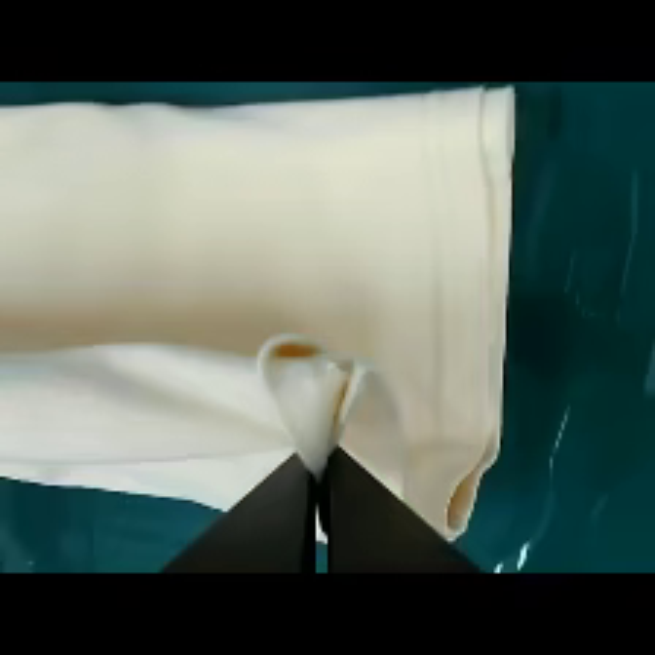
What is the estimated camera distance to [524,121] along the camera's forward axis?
0.755 feet

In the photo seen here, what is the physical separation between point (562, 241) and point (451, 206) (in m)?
0.040

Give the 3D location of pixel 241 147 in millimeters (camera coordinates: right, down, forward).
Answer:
(-17, -84, 262)

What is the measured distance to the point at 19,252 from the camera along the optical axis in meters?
0.291

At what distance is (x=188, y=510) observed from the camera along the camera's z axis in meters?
0.304

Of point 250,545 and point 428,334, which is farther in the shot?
point 428,334

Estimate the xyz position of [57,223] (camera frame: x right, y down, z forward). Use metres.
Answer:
(-0.096, -0.060, 0.285)

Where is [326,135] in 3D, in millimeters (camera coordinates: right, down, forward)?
(16, -86, 253)

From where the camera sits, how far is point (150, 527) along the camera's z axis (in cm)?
31.6

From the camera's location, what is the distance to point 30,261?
290 mm

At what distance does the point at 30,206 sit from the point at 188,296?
80 millimetres

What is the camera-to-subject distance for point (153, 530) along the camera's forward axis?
316mm

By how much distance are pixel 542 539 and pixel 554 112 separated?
0.512 ft

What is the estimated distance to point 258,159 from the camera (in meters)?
0.260

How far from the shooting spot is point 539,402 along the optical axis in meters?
0.248

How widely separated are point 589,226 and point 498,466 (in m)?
0.094

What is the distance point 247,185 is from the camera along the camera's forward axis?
26.3cm

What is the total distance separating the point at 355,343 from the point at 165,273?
0.275 ft

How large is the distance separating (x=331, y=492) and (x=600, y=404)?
14.9 cm

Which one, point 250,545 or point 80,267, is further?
point 80,267
